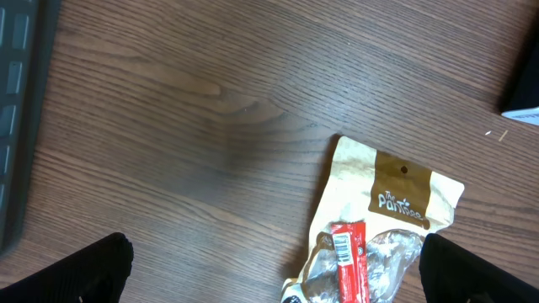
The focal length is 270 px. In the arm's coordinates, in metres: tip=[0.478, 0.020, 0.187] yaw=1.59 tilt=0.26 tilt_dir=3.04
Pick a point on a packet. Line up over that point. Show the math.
Packet: pixel (386, 193)
Spot straight below the gripper: (264, 148)
Offset right in the image ≈ 0.117 m
Offset up in the image ≈ -0.037 m
Image right, in the arm's axes = (cos(yaw), sin(yaw)) = (cos(1.59), sin(1.59)) = (-0.019, 1.000)
Image up, in the arm's axes = (-sin(yaw), cos(yaw)) = (-1.000, -0.019)
Move = offset right * image right + offset up * image up = 0.117 * (-0.019, 1.000) + (-0.037) * (-1.000, -0.019) = (0.035, 0.118) m
Target = tip + move = (0.478, 0.020) + (0.035, 0.118) = (0.513, 0.138) m
Length of the move = sqrt(0.035^2 + 0.118^2) = 0.123 m
Lined up to begin with (within 0.02 m)? 0.123 >= 0.02, so no
